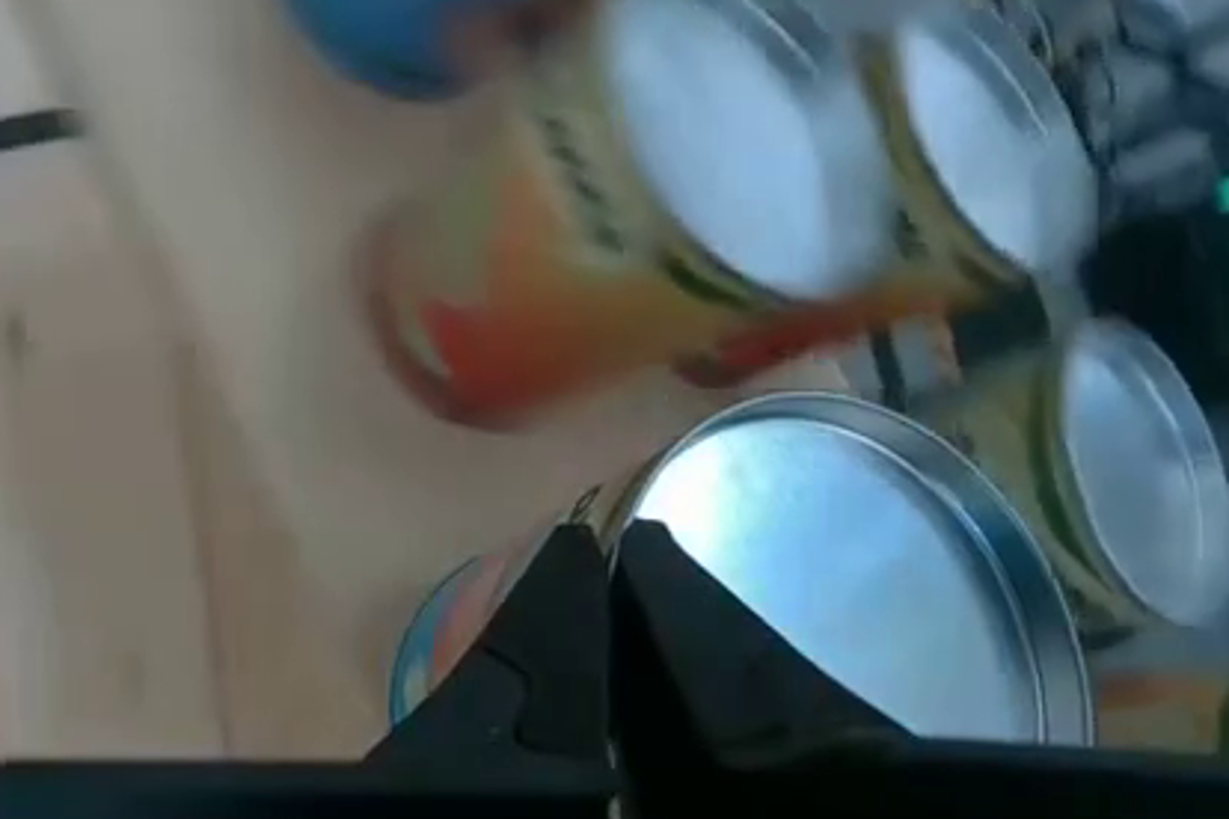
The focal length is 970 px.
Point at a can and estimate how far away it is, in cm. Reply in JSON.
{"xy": [669, 203], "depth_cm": 16.1}
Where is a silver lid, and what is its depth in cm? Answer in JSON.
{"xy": [1138, 434], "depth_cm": 22.4}
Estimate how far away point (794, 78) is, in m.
0.197
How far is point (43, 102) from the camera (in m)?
0.351
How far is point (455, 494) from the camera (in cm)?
22.7
